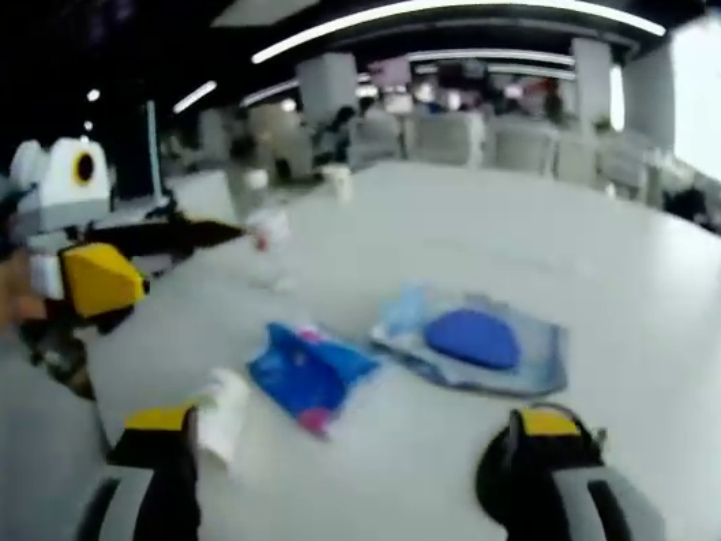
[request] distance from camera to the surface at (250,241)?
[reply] The camera sees the surface at (250,241) at a depth of 0.619 meters.
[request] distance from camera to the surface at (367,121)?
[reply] The camera sees the surface at (367,121) at a depth of 2.642 meters.
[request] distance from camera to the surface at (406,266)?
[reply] The camera sees the surface at (406,266) at a depth of 0.448 meters.
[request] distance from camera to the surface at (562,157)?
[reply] The camera sees the surface at (562,157) at a depth of 2.177 meters.
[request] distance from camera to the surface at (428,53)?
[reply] The camera sees the surface at (428,53) at a depth of 4.346 meters.
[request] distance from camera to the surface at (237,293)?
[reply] The camera sees the surface at (237,293) at a depth of 0.442 meters.
